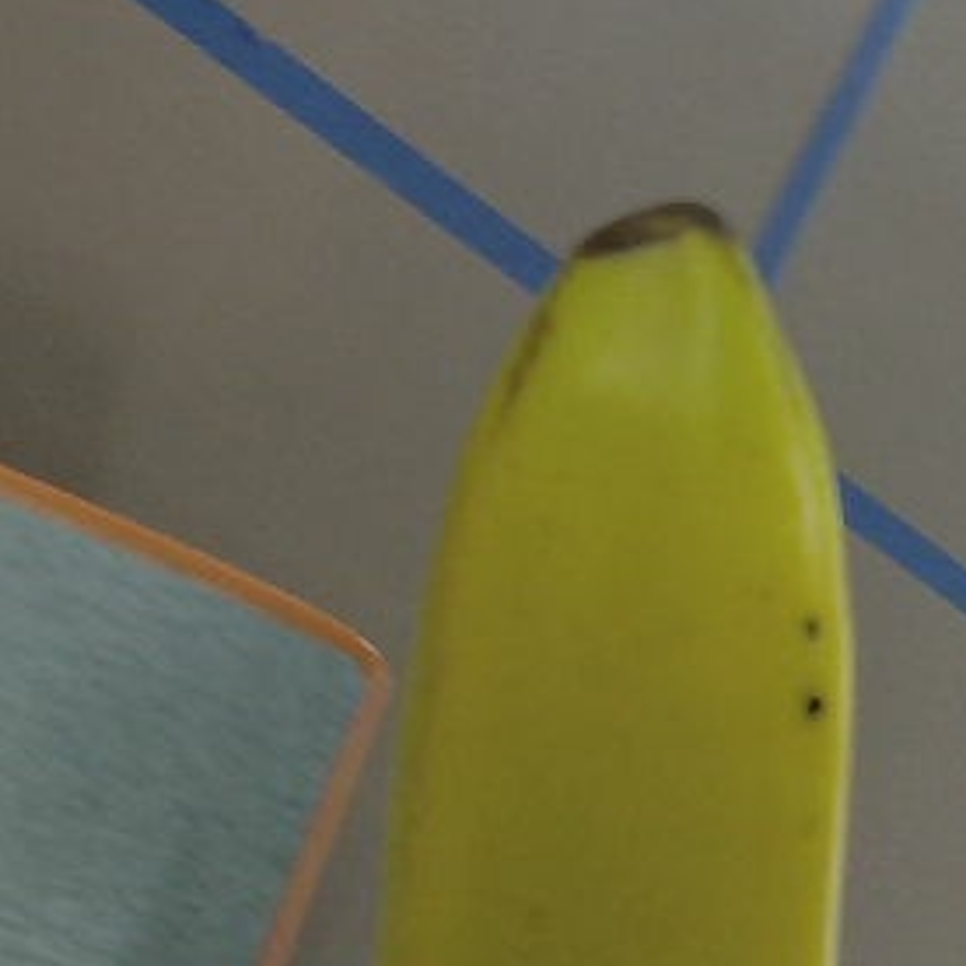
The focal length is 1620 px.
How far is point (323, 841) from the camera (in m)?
0.267
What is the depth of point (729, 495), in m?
0.132
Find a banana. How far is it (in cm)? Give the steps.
Pixel: (621, 796)
Edge pixels: (409, 705), (848, 737)
Size in the image = sqrt((848 - 409)^2 + (737 - 705)^2) = 440 px
Physical size: about 3.8 cm
Depth = focal length * physical size / size in the image = 1620 * 3.8 / 440 = 14.0 cm
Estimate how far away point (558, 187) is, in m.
0.333
